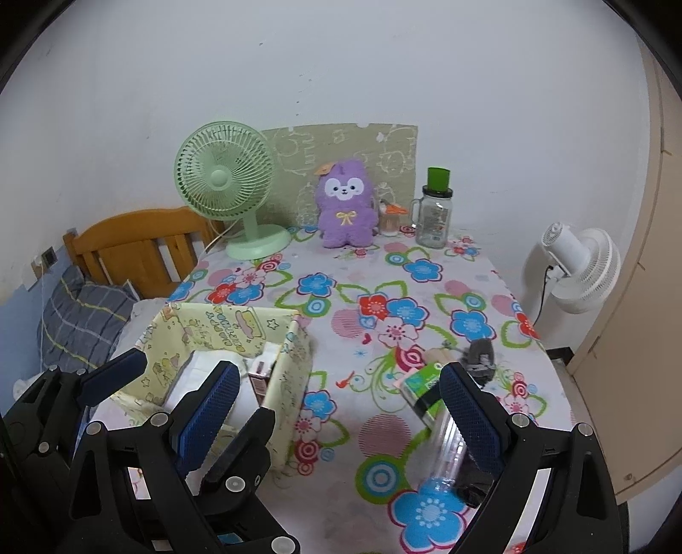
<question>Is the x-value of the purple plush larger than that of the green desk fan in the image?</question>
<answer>yes</answer>
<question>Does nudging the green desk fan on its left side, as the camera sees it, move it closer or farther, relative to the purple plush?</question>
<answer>closer</answer>
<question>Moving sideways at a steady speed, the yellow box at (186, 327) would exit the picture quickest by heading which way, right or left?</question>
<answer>left</answer>
